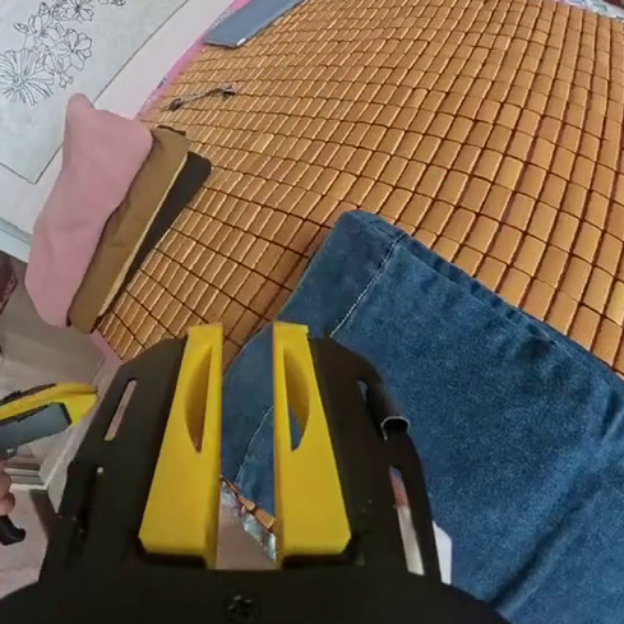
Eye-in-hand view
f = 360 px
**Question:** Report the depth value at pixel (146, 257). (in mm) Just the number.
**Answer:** 552

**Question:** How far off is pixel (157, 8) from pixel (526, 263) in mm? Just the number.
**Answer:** 1077

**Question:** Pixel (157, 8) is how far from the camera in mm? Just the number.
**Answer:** 715

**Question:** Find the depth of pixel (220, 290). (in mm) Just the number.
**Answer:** 472

